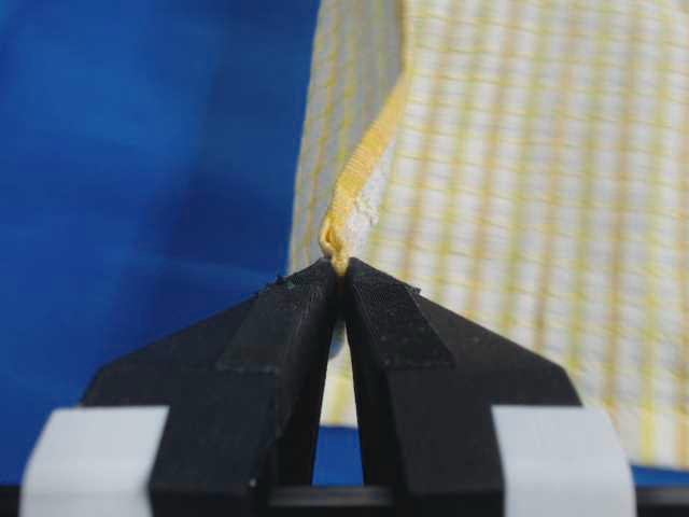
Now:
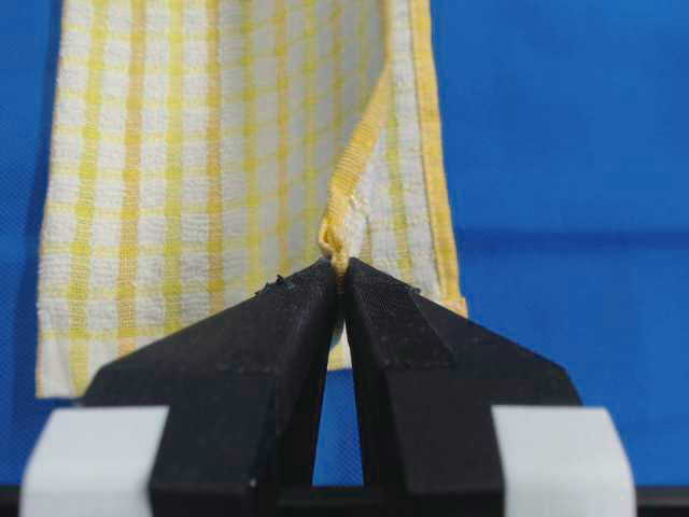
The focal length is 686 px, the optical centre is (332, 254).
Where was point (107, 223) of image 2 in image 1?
[455, 288]
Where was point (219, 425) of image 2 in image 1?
on the gripper
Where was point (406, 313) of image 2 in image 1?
on the gripper
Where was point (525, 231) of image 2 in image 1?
out of view
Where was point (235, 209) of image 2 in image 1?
[565, 296]
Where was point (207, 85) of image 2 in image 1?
[548, 182]
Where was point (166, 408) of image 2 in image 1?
on the gripper
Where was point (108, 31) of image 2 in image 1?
[467, 122]
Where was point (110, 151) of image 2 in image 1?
[461, 225]
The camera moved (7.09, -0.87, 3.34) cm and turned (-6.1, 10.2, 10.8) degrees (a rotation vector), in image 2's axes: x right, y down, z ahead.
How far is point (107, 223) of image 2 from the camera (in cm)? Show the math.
Same point in image 1: (455, 288)
Lens distortion: small
Without the rotation = (455, 288) rotated by (6.1, -10.2, -10.8) degrees = (330, 203)
Parallax in x = 330 - 107 = 223 px
Pixels from centre = 330 - 332 = -2 px
Depth = (focal length · move right - pixels from centre · move ahead) / parallax = (686 · 7.09 - (-2) · 3.34) / 223 = (4863.74 - (-6.68)) / 223 = 4870.42 / 223 = 21.8 cm
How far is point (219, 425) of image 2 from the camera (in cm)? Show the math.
Same point in image 1: it moves with the camera, so can't triangulate
Depth ≈ 7.0 cm
